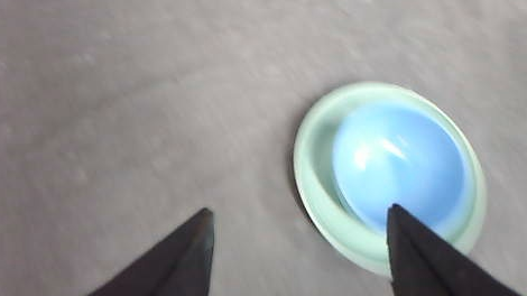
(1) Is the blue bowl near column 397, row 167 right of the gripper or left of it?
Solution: right
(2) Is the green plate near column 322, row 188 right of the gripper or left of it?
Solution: right
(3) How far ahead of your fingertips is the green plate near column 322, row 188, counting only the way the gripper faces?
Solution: Estimated 13.3 inches.
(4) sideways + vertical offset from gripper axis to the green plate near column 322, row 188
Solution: You'd move 0.7 inches to the right and 7.5 inches down.
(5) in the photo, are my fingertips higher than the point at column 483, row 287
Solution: Yes.
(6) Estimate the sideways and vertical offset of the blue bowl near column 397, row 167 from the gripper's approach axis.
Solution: The in-plane displacement from the gripper axis to the blue bowl near column 397, row 167 amounts to 3.9 inches to the right and 7.3 inches down.
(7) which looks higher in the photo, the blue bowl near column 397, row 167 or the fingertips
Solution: In the photo, the blue bowl near column 397, row 167 appears higher than the fingertips.
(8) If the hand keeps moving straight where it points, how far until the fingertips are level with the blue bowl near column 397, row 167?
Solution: Roughly 14.8 inches.
